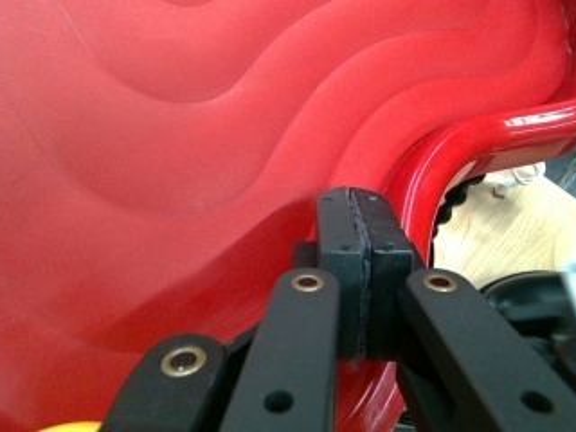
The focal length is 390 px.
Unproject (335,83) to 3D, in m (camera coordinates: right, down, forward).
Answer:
(0.016, -0.045, 0.131)

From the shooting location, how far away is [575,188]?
133.6 centimetres

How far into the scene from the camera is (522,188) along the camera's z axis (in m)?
0.530

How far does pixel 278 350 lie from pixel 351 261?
0.028 meters

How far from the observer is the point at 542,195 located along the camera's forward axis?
525 mm

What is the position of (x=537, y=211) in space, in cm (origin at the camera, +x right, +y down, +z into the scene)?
(34.0, -0.6, 51.0)

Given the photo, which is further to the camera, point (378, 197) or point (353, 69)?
point (353, 69)

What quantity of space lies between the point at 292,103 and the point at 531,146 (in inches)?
3.48

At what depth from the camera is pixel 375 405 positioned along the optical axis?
0.083 meters

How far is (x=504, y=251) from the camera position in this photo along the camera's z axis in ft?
1.555

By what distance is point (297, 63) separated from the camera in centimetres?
12.7

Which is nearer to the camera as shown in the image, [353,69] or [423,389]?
[423,389]

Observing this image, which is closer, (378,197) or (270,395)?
(270,395)

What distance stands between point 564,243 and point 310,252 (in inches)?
20.77

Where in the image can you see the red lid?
[200,135]

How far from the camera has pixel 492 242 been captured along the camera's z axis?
48.0 cm

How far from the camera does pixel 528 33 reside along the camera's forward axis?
16.5cm

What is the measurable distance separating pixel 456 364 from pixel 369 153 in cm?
8.6
